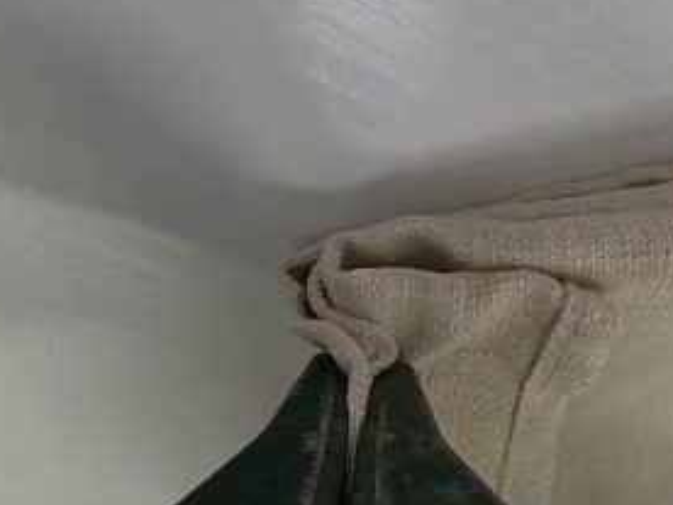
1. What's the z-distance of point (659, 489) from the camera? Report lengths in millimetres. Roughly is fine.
Around 226 millimetres.
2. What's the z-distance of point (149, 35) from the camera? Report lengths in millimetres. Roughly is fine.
Around 119 millimetres.
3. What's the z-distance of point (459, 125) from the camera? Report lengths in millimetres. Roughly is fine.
Around 138 millimetres.
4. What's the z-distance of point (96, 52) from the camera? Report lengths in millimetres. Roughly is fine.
Around 120 millimetres.
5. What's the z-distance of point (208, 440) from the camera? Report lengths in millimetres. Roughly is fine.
Around 187 millimetres.
